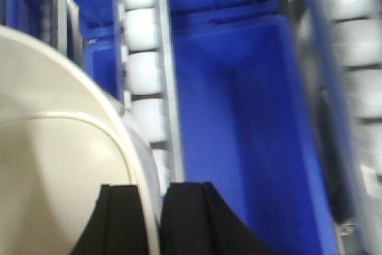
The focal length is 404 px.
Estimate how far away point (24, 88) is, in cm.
15.6
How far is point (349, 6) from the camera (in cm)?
27.2
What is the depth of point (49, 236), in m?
0.172
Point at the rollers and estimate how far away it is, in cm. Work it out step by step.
Pixel: (141, 27)
Edge pixels: (121, 58), (172, 53)
Span in pixels = sqrt((172 - 121)^2 + (58 - 53)^2) = 51 px
Real span ≈ 3.7 cm
Distance = focal length * real span / span in pixels = 404 * 3.7 / 51 = 29.3 cm
